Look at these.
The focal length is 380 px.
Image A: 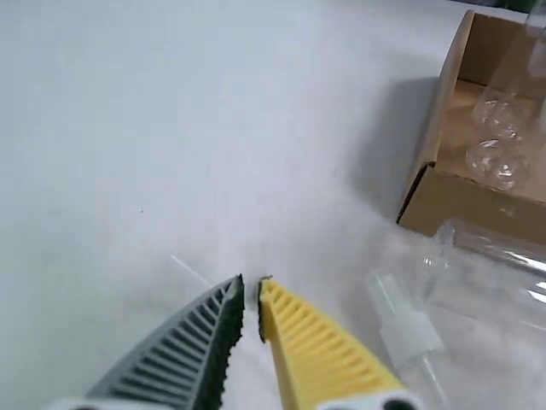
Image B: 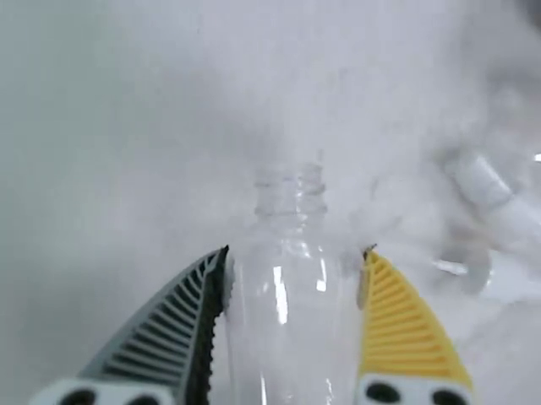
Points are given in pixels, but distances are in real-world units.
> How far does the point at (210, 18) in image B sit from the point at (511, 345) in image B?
approx. 20.5 centimetres
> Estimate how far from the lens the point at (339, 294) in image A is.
approx. 20.9 centimetres
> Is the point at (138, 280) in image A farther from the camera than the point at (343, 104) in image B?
yes
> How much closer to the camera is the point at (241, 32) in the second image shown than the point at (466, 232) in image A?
4.5 centimetres
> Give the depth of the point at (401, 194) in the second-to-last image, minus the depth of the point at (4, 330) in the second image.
4.8 centimetres
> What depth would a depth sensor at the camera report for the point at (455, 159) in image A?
approx. 26.9 centimetres
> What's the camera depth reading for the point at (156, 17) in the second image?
approx. 17.5 centimetres
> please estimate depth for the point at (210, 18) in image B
approx. 17.3 centimetres
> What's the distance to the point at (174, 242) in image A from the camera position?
approx. 22.4 centimetres
